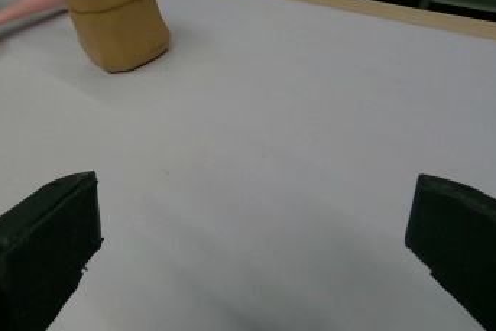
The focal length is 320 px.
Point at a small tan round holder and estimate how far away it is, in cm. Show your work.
Location: (120, 25)
Endpoints: (77, 33), (154, 4)
Size in pixels = √((154 - 77)² + (33 - 4)²) = 82 px
Actual size ≈ 7.2 cm
Depth = focal length × actual size / size in pixels = 320 × 7.2 / 82 = 28.1 cm
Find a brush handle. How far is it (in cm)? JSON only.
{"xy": [22, 10], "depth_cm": 36.4}
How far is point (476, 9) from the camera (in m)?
1.304
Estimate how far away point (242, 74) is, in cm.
27.9
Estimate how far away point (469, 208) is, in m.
0.070
